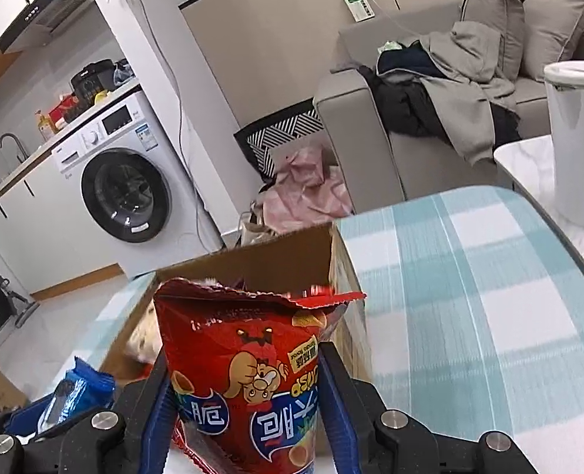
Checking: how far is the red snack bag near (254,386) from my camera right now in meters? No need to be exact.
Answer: 0.1 m
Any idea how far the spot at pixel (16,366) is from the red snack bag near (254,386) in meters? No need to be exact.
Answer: 2.4 m
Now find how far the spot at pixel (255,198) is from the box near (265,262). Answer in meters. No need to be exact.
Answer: 1.6 m
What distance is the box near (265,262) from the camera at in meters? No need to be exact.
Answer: 0.4 m
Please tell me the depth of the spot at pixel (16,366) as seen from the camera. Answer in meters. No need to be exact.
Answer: 1.7 m
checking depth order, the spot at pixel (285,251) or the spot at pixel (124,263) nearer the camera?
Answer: the spot at pixel (285,251)
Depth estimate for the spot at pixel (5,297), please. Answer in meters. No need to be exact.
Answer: 2.2 m
